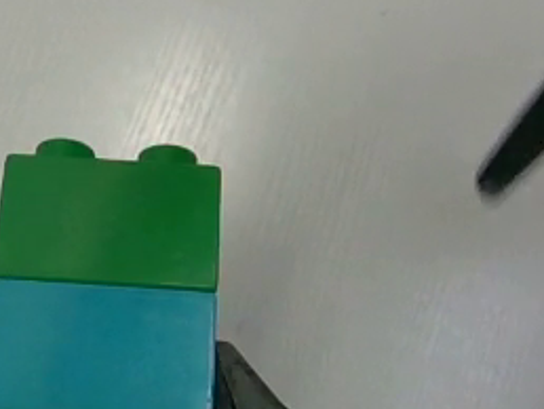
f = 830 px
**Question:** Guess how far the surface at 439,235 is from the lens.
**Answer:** 18.1 inches

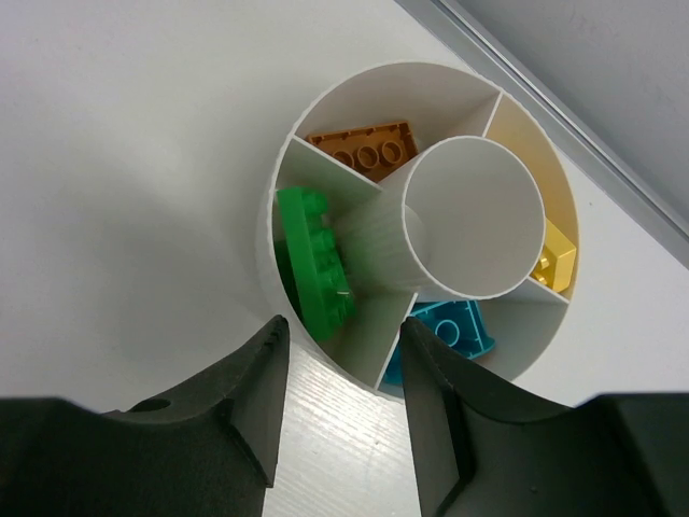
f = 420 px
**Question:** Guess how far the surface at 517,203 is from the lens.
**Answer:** 6.9 inches

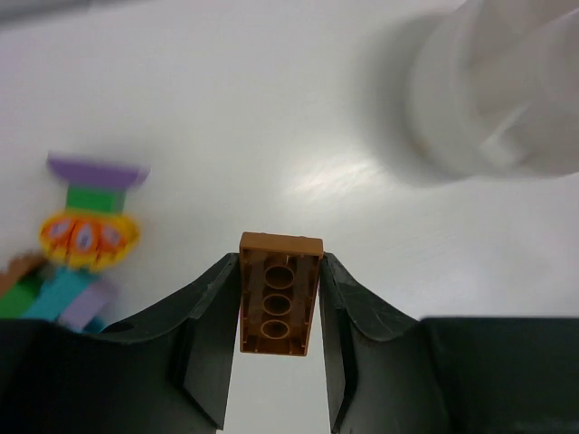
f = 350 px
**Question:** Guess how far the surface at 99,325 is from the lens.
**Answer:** 11.3 inches

